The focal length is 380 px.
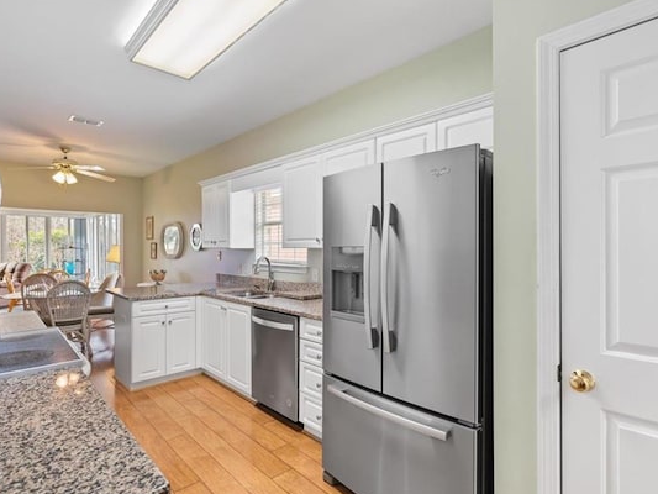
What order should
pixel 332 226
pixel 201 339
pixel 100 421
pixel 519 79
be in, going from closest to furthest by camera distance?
pixel 100 421, pixel 519 79, pixel 332 226, pixel 201 339

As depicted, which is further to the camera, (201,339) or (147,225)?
(147,225)

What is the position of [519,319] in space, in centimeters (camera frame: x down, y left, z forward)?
(27, -72, 146)

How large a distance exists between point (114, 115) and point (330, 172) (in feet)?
8.08

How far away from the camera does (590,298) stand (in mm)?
1292

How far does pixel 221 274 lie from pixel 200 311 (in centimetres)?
94

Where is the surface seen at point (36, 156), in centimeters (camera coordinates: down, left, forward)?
(-133, 428, 556)

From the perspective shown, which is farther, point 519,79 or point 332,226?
point 332,226

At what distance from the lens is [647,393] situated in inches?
46.3

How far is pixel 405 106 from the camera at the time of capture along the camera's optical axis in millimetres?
2869

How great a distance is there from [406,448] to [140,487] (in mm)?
1392

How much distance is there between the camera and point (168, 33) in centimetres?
230

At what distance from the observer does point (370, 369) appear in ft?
6.43

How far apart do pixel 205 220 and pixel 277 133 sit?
147cm

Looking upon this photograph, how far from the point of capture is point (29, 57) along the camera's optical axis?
107 inches

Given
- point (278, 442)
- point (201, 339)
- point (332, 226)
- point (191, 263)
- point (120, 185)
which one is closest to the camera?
point (332, 226)

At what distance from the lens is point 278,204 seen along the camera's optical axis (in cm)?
399

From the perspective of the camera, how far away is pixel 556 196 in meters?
1.36

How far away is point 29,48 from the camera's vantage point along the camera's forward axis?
8.51 ft

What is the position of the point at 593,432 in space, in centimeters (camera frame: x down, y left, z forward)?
(62, -87, 128)

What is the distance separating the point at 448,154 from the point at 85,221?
9.91 m

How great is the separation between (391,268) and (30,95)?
3.64m
